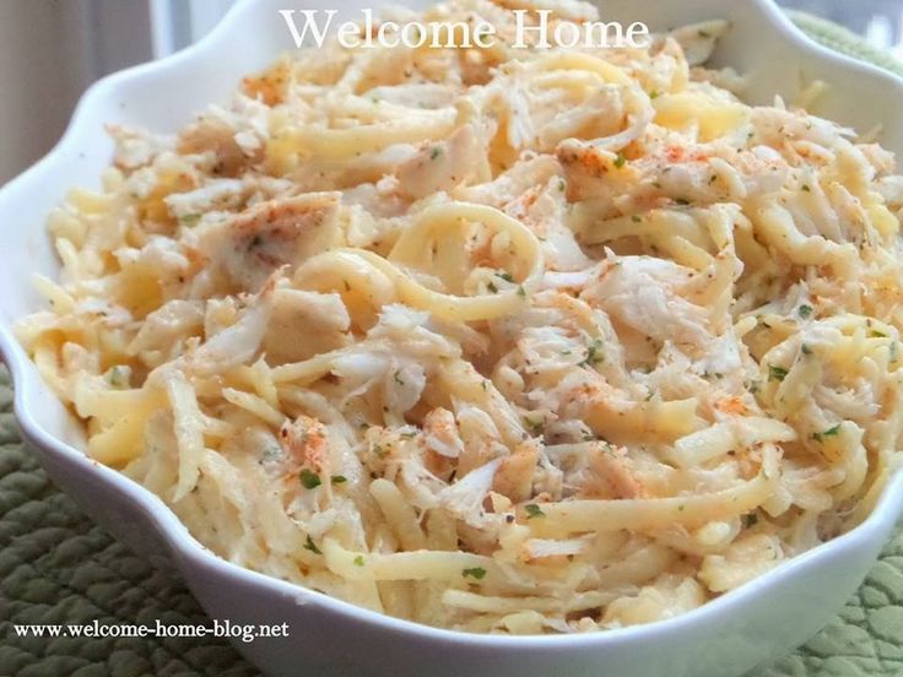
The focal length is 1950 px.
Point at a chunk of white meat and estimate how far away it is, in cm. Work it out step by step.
Pixel: (265, 239)
Edges: (206, 265), (338, 211)
Size in pixels = √((338 − 206)² + (265 − 211)²) = 143 px
Real size ≈ 3.3 cm
Distance from the camera = focal length × real size / size in pixels = 1950 × 3.3 / 143 = 45.0 cm
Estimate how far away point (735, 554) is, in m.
0.399
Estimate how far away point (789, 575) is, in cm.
38.0
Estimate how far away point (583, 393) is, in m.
0.416
